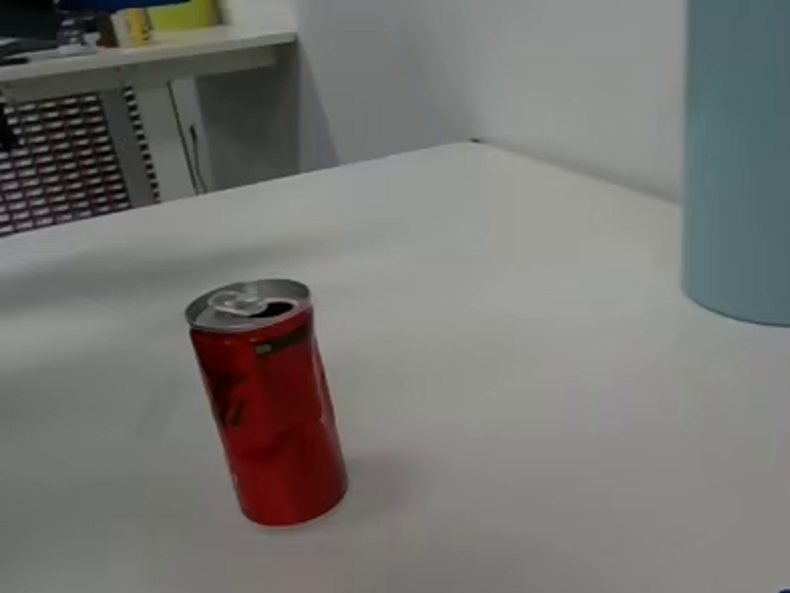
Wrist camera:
Q: How wide does the hand have to open to take the can at 262,374?
Options: 4.8 cm | 26.8 cm | 8.6 cm | 15.2 cm
A: 4.8 cm
Q: Give the true size of the can at 262,374 along its longest axis.
Options: 11.0 cm | 21.4 cm
A: 11.0 cm
